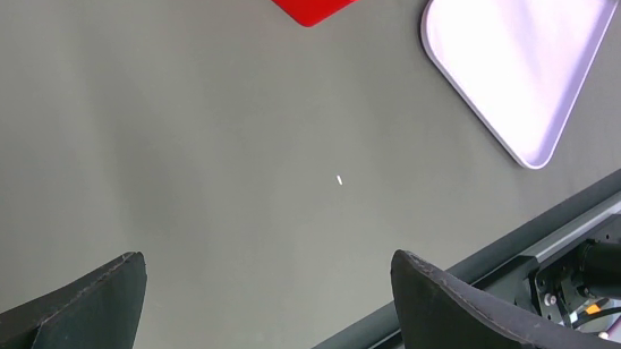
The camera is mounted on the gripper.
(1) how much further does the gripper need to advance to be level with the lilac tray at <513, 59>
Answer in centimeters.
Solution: ~33.1cm
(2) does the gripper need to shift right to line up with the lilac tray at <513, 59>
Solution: yep
